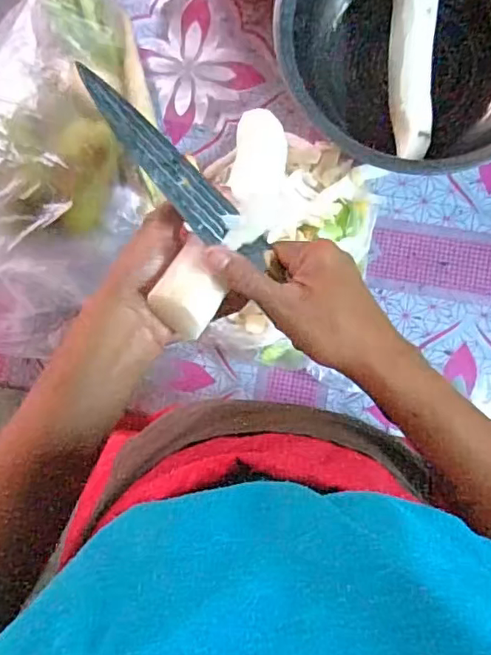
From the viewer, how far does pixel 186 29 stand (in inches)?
24.85

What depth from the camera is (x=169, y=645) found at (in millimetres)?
179

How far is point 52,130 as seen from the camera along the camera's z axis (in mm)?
537

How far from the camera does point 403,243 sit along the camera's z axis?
0.60 m

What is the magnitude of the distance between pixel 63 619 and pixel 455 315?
1.644 feet

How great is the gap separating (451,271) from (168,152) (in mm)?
361

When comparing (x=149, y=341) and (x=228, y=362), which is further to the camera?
(x=228, y=362)

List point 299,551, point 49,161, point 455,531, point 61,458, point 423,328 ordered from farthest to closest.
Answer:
point 423,328 → point 49,161 → point 61,458 → point 455,531 → point 299,551

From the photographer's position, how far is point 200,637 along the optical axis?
0.18 metres

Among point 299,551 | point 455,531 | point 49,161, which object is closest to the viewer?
point 299,551

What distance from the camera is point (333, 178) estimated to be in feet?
1.92

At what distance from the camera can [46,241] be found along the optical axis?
1.813 feet

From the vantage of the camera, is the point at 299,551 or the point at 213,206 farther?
the point at 213,206

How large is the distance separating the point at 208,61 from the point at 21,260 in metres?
0.30

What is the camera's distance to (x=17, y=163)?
527 mm

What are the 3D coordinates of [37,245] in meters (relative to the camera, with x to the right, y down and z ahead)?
(-0.198, -0.079, 0.548)

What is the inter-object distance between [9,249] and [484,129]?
0.48m

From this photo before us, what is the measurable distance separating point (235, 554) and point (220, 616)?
2.7 cm

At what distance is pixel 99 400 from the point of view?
14.28 inches

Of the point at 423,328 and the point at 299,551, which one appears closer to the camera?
the point at 299,551

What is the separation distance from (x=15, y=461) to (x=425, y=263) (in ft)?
1.45

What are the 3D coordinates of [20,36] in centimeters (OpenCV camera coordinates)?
(-21.9, -28.4, 55.8)

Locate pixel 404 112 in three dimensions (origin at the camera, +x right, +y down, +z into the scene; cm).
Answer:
(15.8, -21.4, 56.1)
